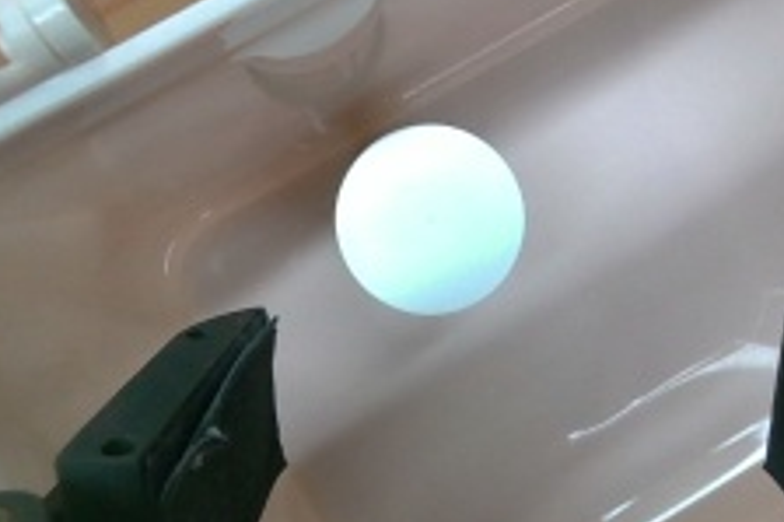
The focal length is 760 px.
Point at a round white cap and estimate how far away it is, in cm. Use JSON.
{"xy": [428, 215], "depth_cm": 16.0}
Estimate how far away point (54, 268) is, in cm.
13.3
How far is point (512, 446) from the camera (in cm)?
22.5
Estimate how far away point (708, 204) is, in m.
0.225
